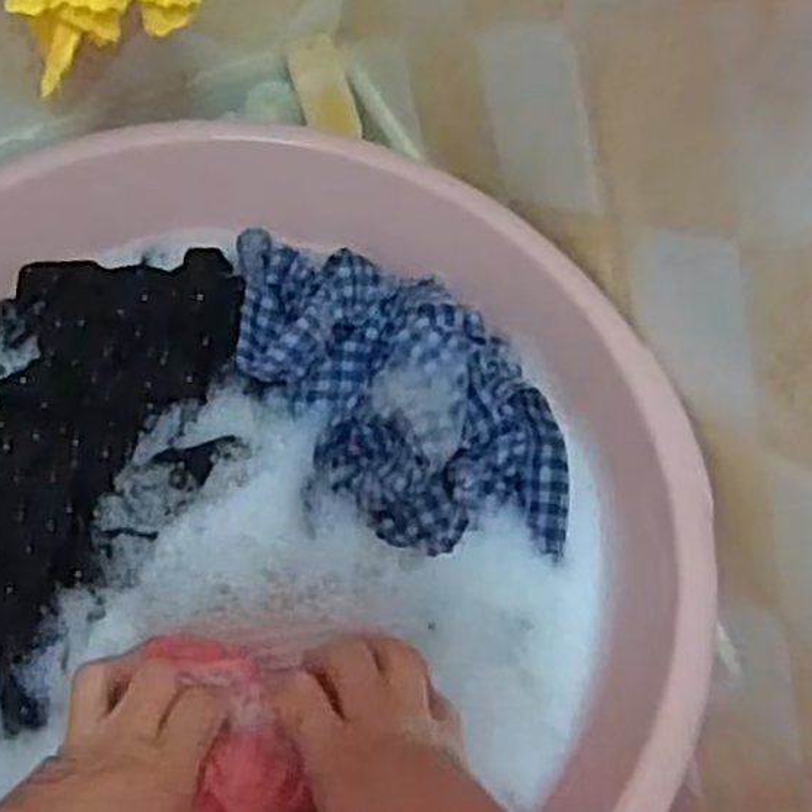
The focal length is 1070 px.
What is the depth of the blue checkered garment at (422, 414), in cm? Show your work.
Edge pixels: (245, 231), (561, 556)
Real size ~ 24.9 cm
Size in pixels = sqrt((561 - 245)**2 + (556 - 231)**2) = 453 px
Distance from the camera = focal length * real size / size in pixels = 1070 * 24.9 / 453 = 58.8 cm
